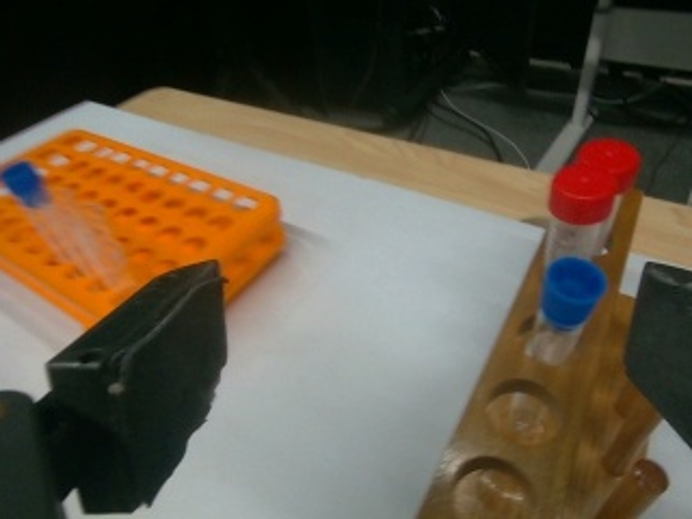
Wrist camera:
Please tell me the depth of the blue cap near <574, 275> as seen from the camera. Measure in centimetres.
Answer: 13.3
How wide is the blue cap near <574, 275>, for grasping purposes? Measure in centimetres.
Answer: 1.5
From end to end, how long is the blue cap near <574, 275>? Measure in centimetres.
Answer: 2.1
